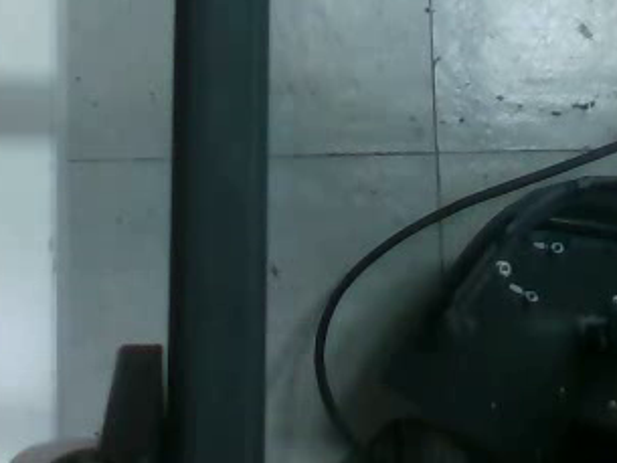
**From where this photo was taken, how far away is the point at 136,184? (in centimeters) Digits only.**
86.0

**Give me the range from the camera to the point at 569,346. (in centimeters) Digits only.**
71.5

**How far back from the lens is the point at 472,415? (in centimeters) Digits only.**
70.4

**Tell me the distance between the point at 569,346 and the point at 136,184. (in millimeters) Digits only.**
321

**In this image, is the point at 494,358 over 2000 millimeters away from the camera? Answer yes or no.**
no

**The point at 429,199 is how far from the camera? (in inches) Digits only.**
34.7

